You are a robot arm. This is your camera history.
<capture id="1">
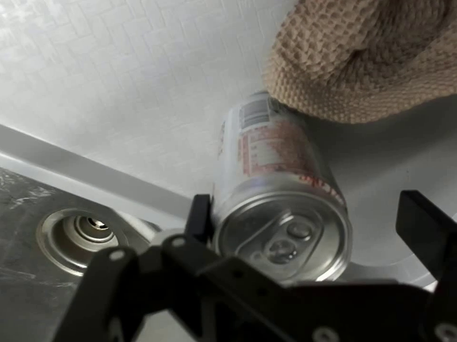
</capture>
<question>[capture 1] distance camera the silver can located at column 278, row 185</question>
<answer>12.7 cm.</answer>
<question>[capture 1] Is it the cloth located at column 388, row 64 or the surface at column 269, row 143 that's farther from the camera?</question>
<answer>The cloth located at column 388, row 64.</answer>
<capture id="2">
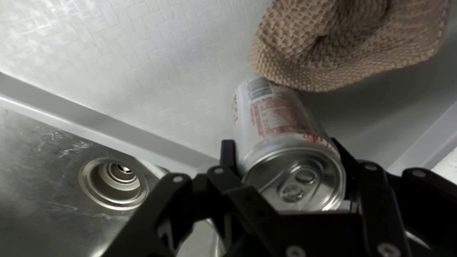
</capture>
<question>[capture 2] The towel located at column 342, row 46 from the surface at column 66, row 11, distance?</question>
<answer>19.8 cm.</answer>
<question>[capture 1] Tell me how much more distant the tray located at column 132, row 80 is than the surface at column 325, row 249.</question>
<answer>6.6 cm.</answer>
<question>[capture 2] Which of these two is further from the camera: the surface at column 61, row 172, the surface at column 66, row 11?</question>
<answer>The surface at column 61, row 172.</answer>
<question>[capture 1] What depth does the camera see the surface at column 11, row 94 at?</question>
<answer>21.3 cm.</answer>
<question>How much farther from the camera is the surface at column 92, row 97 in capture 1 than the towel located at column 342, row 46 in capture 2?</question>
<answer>2.9 cm.</answer>
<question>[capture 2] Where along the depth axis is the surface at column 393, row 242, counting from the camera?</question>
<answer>7.1 cm.</answer>
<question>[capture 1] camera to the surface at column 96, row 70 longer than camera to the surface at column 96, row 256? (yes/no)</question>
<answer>Yes.</answer>
